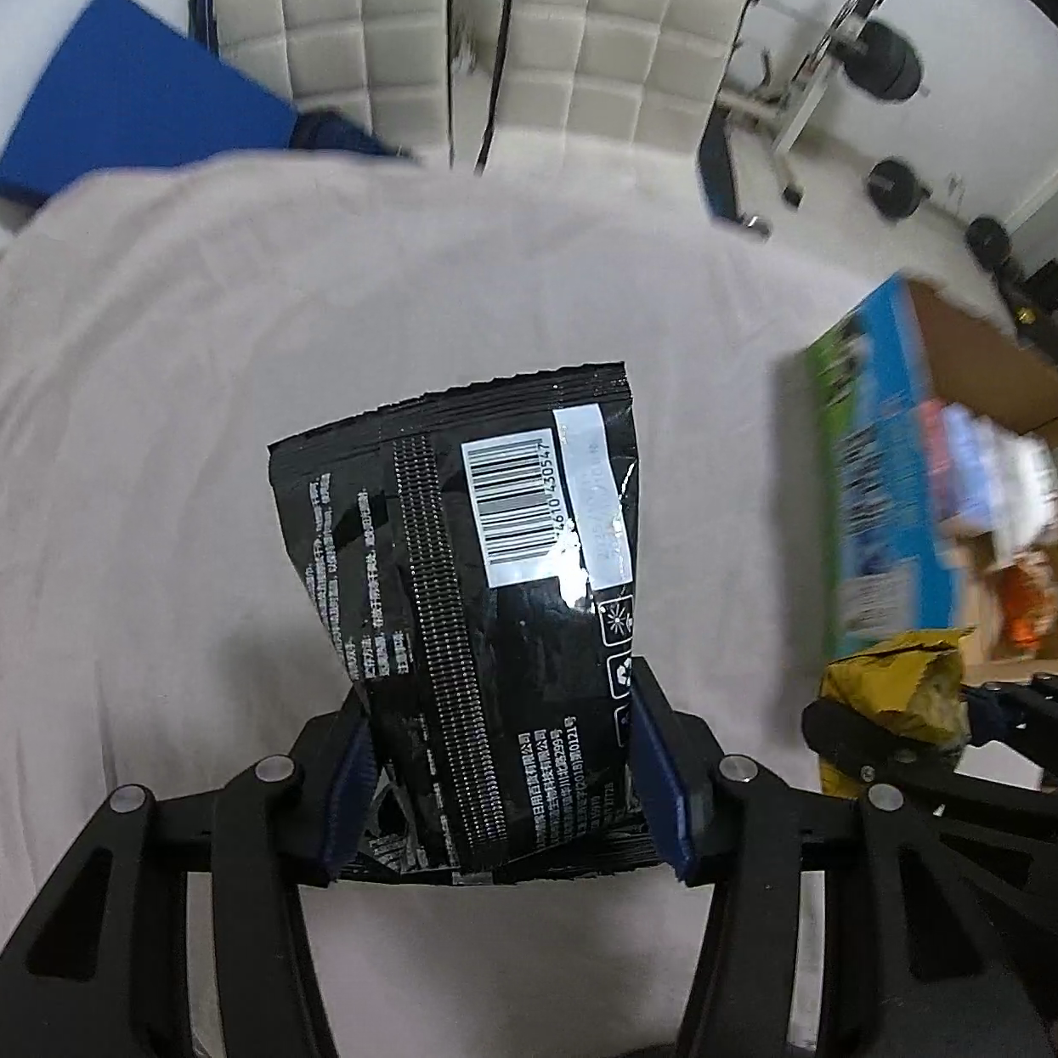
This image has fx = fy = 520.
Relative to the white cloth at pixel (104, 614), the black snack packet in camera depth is closer.
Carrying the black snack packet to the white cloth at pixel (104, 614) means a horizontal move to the left in the frame.
